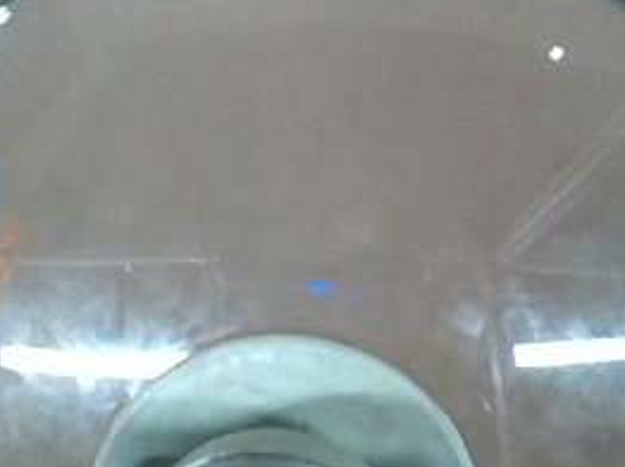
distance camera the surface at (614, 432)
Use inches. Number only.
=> 7.8
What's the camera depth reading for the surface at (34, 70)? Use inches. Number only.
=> 7.3
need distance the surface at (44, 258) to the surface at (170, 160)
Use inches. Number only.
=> 1.3
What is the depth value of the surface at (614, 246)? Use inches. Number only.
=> 7.5
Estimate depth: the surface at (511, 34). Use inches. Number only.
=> 7.1
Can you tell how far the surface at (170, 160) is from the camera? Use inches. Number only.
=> 7.5
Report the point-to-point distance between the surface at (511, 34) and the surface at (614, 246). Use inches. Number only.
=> 1.9
